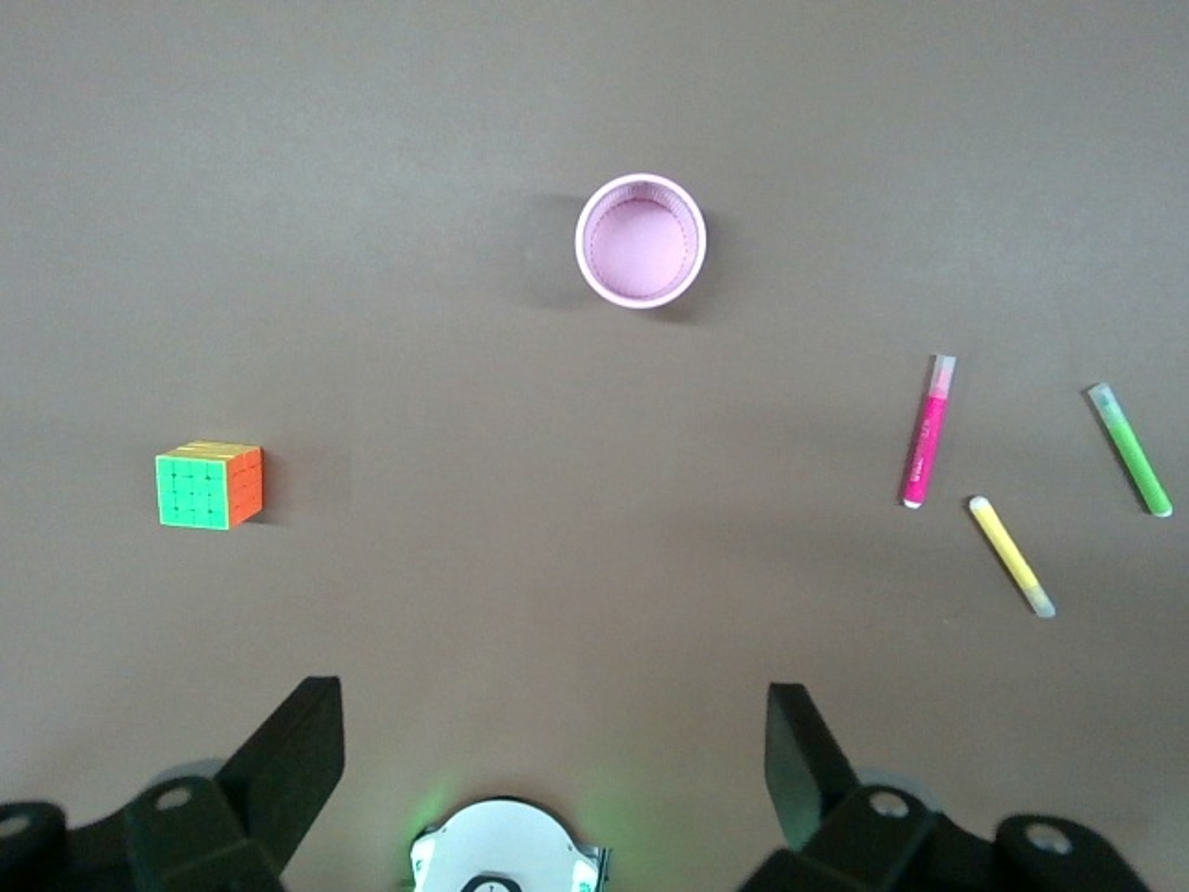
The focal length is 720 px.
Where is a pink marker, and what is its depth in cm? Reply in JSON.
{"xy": [942, 367], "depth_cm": 59.6}
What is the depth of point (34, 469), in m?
0.654
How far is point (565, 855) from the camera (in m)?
0.708
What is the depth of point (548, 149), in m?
0.575
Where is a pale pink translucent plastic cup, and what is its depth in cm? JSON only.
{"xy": [641, 227], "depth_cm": 57.8}
